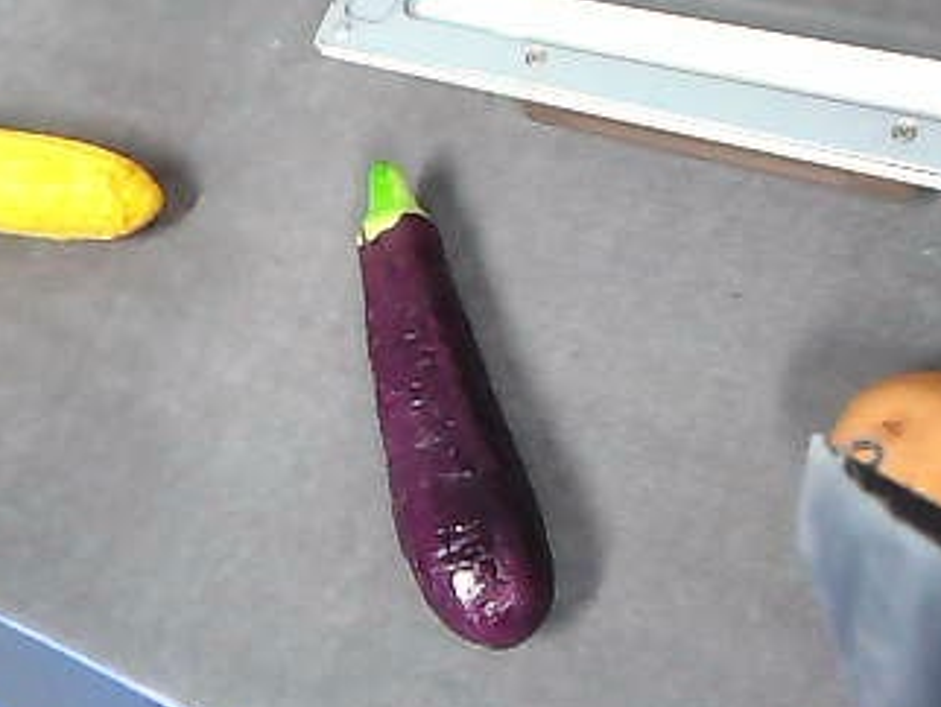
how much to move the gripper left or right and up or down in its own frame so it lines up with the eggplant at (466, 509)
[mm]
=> Right by 31 mm, then down by 155 mm
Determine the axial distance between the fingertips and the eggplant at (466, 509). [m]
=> Roughly 0.230 m
